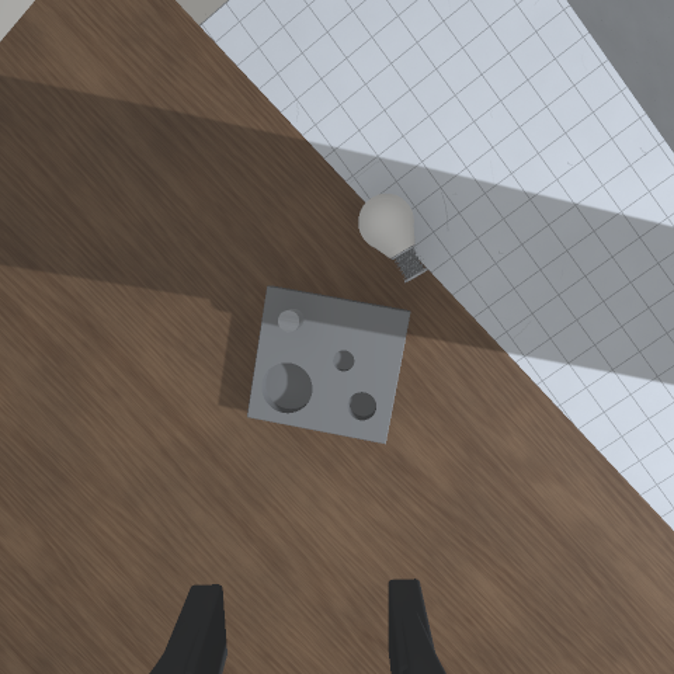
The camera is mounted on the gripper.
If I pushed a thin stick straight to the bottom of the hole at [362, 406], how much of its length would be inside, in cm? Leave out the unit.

1.1

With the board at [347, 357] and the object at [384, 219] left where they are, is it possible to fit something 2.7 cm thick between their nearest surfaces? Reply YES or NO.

NO

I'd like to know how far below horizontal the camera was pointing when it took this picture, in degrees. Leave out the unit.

81

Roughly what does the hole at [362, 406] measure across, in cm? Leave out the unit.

1.8

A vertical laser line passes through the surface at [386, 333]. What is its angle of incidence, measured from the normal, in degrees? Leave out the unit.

0

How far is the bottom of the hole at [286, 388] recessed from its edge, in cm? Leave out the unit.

1.1

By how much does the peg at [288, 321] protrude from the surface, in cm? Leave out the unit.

1.6

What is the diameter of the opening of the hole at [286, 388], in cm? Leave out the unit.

3.2

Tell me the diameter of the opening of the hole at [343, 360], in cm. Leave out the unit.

1.3

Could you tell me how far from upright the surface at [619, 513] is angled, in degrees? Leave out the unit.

90

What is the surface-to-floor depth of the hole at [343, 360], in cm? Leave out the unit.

0.6

